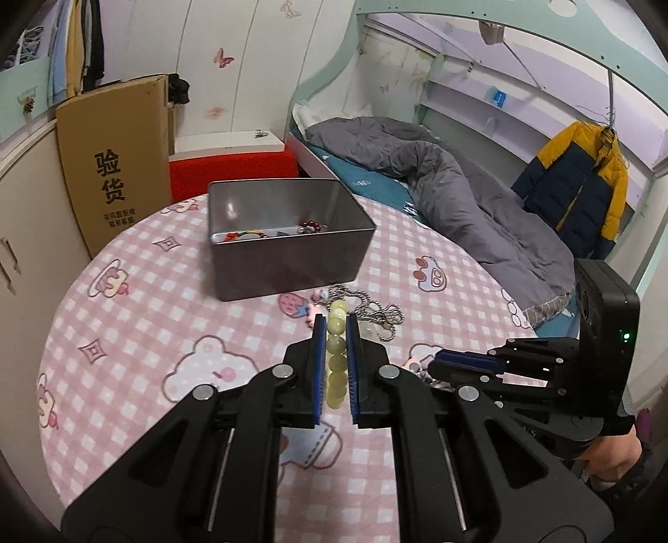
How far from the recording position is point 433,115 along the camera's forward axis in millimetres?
1901

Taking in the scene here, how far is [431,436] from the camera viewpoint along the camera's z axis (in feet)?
0.16

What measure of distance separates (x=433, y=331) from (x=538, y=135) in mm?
1751

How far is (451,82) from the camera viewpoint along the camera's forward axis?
5.274ft

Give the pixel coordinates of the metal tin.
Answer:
(288, 233)

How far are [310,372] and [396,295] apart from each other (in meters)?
0.20

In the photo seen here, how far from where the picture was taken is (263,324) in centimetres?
20.7

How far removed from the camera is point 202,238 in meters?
0.26

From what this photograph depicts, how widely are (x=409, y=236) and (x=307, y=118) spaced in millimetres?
1396

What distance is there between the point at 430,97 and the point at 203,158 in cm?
187.8

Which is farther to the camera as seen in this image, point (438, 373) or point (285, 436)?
point (438, 373)

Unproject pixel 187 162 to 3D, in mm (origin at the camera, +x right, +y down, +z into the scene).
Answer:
(-762, -488, 1100)

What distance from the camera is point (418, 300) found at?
26.9 centimetres

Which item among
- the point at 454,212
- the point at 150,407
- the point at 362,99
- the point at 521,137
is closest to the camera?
the point at 150,407

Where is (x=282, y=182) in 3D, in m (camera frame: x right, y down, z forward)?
(-0.055, -0.078, 0.257)

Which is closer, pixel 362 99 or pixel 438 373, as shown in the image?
pixel 438 373

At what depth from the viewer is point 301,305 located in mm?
232

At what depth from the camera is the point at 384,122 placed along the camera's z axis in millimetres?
1505
